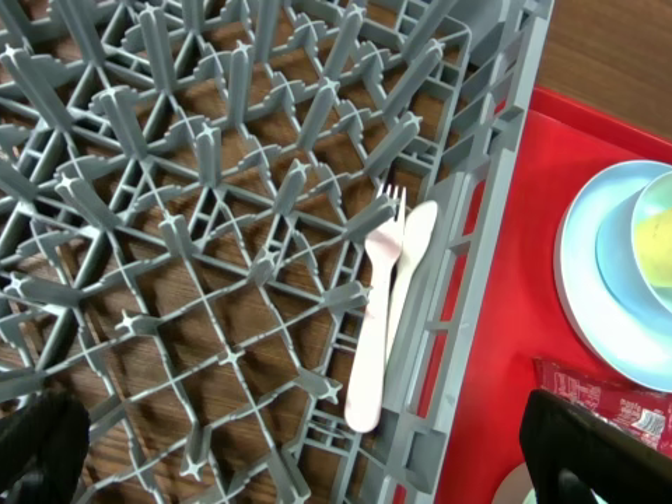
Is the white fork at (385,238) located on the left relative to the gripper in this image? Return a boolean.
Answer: false
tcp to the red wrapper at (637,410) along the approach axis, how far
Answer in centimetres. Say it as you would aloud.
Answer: eighteen centimetres
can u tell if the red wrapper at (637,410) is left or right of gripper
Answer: right
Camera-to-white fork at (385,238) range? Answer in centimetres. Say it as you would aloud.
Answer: thirty centimetres
